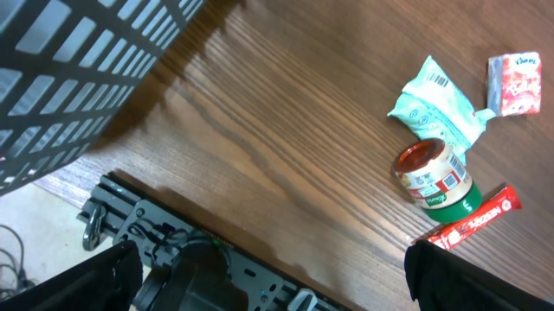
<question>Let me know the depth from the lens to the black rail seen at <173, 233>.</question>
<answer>32.2 cm</answer>
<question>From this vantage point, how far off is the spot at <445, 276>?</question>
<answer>7.9 cm</answer>
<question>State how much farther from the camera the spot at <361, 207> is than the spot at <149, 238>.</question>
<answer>4.9 cm</answer>
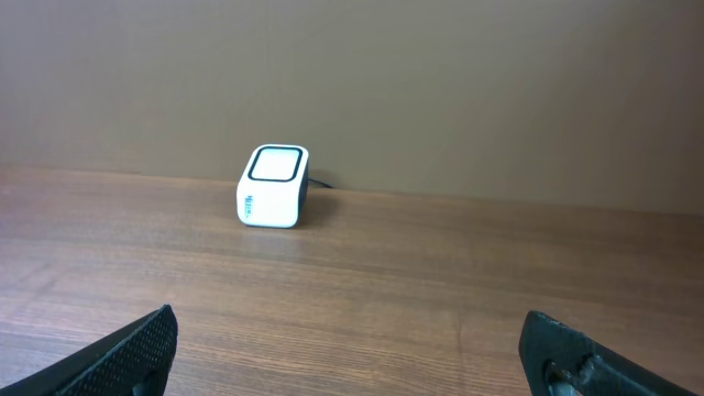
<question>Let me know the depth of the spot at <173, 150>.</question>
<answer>65.9 cm</answer>
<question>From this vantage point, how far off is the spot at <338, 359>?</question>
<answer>31.1 cm</answer>
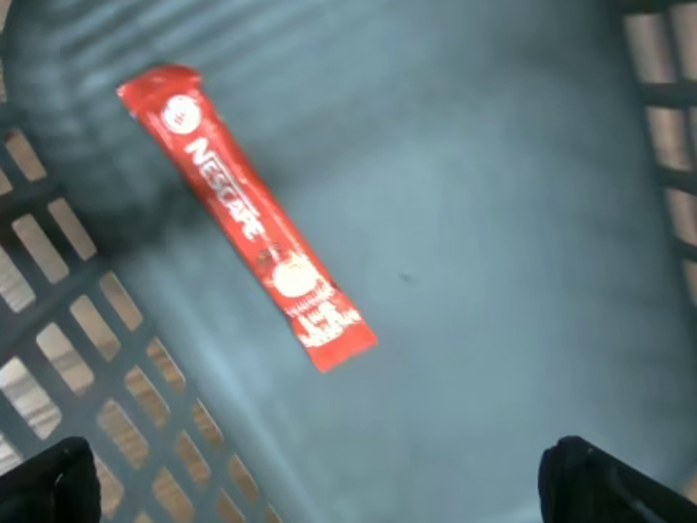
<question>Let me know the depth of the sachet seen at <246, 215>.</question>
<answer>23.8 cm</answer>
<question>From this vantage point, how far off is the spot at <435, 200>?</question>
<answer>24.5 cm</answer>
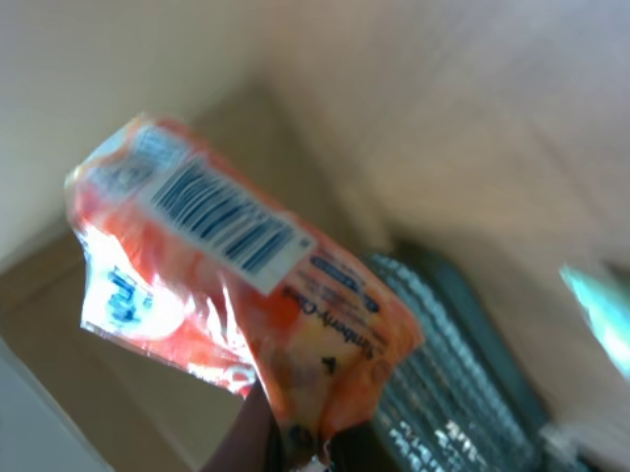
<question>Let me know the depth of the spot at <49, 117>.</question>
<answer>50.5 cm</answer>
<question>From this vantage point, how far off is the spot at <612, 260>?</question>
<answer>28.3 cm</answer>
